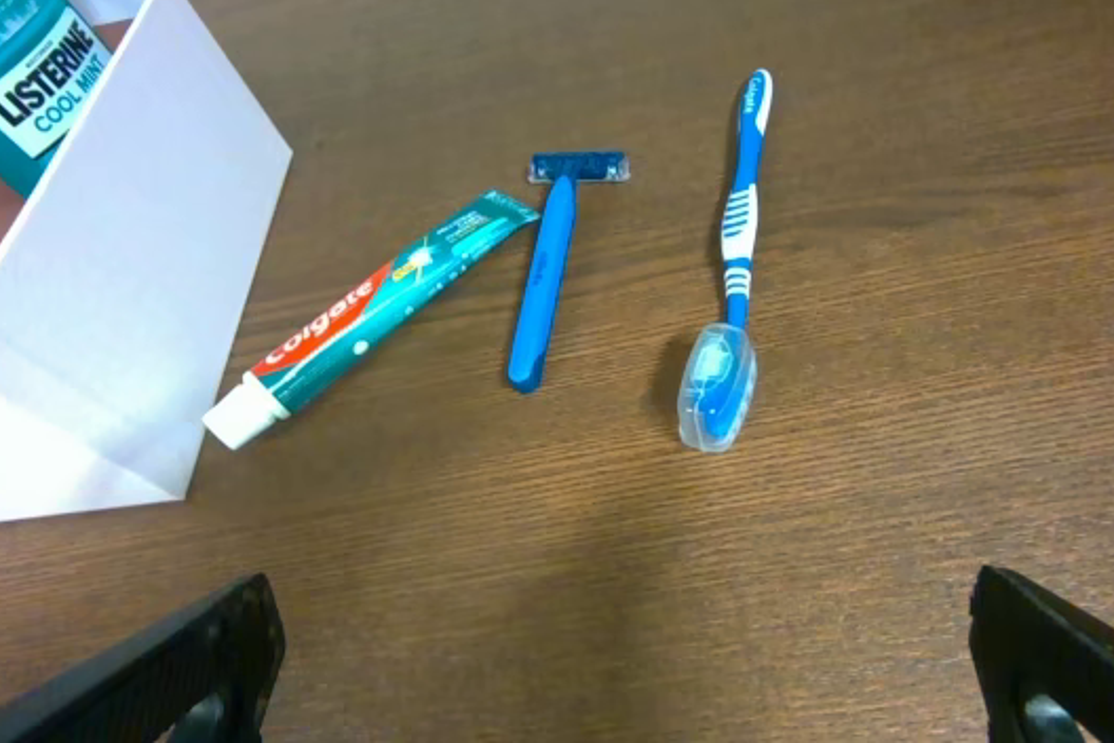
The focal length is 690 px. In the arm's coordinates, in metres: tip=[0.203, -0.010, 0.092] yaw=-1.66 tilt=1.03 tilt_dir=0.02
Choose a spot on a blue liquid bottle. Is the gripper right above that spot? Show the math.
Blue liquid bottle: at (26, 55)
Going straight down, the gripper lands at: (675, 710)
Error right in the image: about -0.208 m
Error up in the image: about 0.193 m
Image right, in the arm's axes = (cos(yaw), sin(yaw)) = (cos(-1.66), sin(-1.66)) = (-0.089, -0.996)
Image up, in the arm's axes = (-sin(yaw), cos(yaw)) = (0.996, -0.089)
Move = error right * image right + error up * image up = -0.208 * (-0.089, -0.996) + 0.193 * (0.996, -0.089) = (0.211, 0.190) m
Goal = tip + move = (0.203, -0.010) + (0.211, 0.190) = (0.414, 0.180) m
Length of the move = sqrt(0.211^2 + 0.190^2) = 0.284 m
Lined up (within 0.02 m)? 0.284 >= 0.02, so no
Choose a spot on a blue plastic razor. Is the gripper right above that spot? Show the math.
Blue plastic razor: at (560, 169)
Going straight down, the gripper lands at: (675, 710)
Error right in the image: about -0.040 m
Error up in the image: about 0.208 m
Image right, in the arm's axes = (cos(yaw), sin(yaw)) = (cos(-1.66), sin(-1.66)) = (-0.089, -0.996)
Image up, in the arm's axes = (-sin(yaw), cos(yaw)) = (0.996, -0.089)
Move = error right * image right + error up * image up = -0.040 * (-0.089, -0.996) + 0.208 * (0.996, -0.089) = (0.211, 0.021) m
Goal = tip + move = (0.203, -0.010) + (0.211, 0.021) = (0.414, 0.011) m
Length of the move = sqrt(0.211^2 + 0.021^2) = 0.212 m
Lined up (within 0.02 m)? 0.212 >= 0.02, so no
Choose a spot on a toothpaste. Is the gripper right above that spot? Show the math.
Toothpaste: at (311, 359)
Going straight down, the gripper lands at: (675, 710)
Error right in the image: about -0.123 m
Error up in the image: about 0.111 m
Image right, in the arm's axes = (cos(yaw), sin(yaw)) = (cos(-1.66), sin(-1.66)) = (-0.089, -0.996)
Image up, in the arm's axes = (-sin(yaw), cos(yaw)) = (0.996, -0.089)
Move = error right * image right + error up * image up = -0.123 * (-0.089, -0.996) + 0.111 * (0.996, -0.089) = (0.122, 0.113) m
Goal = tip + move = (0.203, -0.010) + (0.122, 0.113) = (0.325, 0.103) m
Length of the move = sqrt(0.122^2 + 0.113^2) = 0.166 m
Lined up (within 0.02 m)? 0.166 >= 0.02, so no
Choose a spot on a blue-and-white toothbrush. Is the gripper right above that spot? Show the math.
Blue-and-white toothbrush: at (714, 387)
Going straight down, the gripper lands at: (675, 710)
Error right in the image: about 0.017 m
Error up in the image: about 0.086 m
Image right, in the arm's axes = (cos(yaw), sin(yaw)) = (cos(-1.66), sin(-1.66)) = (-0.089, -0.996)
Image up, in the arm's axes = (-sin(yaw), cos(yaw)) = (0.996, -0.089)
Move = error right * image right + error up * image up = 0.017 * (-0.089, -0.996) + 0.086 * (0.996, -0.089) = (0.084, -0.025) m
Goal = tip + move = (0.203, -0.010) + (0.084, -0.025) = (0.287, -0.035) m
Length of the move = sqrt(0.084^2 + (-0.025)^2) = 0.088 m
Lined up (within 0.02 m)? 0.088 >= 0.02, so no
